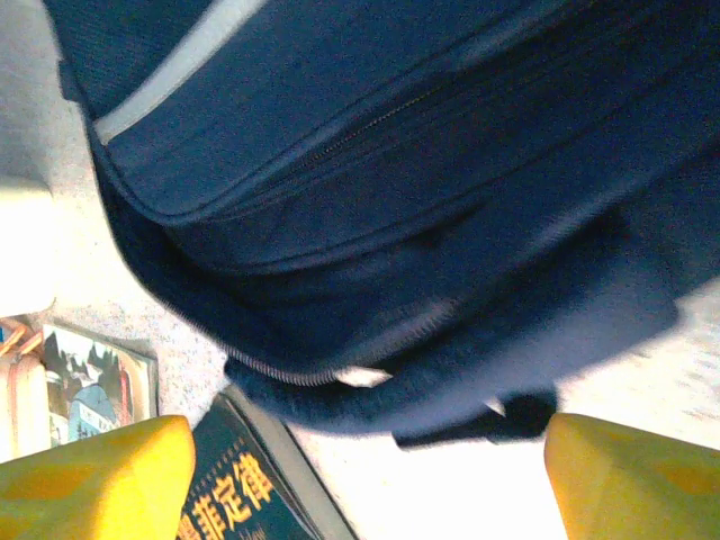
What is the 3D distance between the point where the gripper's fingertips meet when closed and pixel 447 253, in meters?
0.049

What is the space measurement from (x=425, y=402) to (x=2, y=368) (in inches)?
17.65

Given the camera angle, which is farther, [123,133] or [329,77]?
[123,133]

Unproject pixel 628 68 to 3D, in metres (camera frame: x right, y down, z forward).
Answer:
(0.060, -0.046, 0.098)

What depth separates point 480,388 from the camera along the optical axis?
110 millimetres

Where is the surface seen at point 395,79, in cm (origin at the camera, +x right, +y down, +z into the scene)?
(0.9, -5.2, 11.7)

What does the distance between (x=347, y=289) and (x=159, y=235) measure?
0.103 metres

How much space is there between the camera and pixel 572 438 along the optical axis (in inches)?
3.24

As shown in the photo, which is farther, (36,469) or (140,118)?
(140,118)

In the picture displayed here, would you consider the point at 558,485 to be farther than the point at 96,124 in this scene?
No

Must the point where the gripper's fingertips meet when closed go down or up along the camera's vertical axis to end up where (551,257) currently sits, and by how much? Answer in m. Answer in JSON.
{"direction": "up", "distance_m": 0.039}

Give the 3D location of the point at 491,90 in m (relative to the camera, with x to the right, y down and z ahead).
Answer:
(0.033, -0.047, 0.112)

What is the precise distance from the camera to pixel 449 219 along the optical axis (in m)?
0.127

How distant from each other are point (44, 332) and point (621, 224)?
468 millimetres

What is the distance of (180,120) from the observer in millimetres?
168

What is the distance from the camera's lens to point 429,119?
0.122 m

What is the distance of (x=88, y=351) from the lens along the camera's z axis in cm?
35.7

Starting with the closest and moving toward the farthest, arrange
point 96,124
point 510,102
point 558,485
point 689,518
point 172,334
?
point 689,518, point 558,485, point 510,102, point 96,124, point 172,334

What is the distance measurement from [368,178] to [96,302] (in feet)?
1.023

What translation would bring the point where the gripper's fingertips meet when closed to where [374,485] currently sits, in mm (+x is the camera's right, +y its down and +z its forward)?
(5, 67, 117)

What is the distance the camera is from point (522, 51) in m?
0.107

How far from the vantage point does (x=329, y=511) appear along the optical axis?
0.221 meters

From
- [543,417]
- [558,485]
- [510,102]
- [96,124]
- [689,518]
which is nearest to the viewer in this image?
[689,518]

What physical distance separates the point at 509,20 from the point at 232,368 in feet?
0.476

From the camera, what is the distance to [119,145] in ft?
0.620

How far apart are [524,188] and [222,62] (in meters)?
0.111

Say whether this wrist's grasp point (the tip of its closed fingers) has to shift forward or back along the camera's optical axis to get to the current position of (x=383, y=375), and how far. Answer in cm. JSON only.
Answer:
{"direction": "forward", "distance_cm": 3.5}
